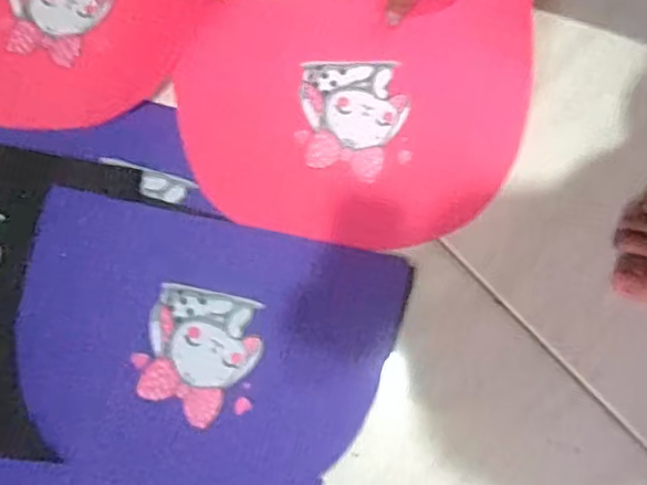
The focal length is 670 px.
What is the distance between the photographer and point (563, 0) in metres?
0.55

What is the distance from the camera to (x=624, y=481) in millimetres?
490

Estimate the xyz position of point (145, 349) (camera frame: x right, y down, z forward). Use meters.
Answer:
(-0.134, 0.080, 0.532)

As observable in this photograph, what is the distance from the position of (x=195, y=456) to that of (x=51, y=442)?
107 mm

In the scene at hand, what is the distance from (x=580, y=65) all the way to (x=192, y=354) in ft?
1.27

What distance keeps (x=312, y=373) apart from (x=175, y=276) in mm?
131

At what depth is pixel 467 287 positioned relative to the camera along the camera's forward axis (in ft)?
1.72

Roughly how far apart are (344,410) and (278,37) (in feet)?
0.97

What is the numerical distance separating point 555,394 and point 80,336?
0.37 metres

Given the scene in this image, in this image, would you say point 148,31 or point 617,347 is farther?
point 148,31

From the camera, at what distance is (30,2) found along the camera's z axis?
0.58m

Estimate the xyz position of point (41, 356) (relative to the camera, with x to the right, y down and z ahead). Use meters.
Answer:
(-0.213, 0.085, 0.539)

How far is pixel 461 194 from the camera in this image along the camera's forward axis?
53.1 centimetres

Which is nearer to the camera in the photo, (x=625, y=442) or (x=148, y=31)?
(x=625, y=442)

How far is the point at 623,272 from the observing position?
1.642 feet

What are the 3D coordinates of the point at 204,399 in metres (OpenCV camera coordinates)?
(-0.088, 0.116, 0.523)

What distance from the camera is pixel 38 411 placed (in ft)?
1.75

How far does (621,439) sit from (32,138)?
1.699ft

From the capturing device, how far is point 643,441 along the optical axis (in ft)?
1.62

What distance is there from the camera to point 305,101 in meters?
0.54
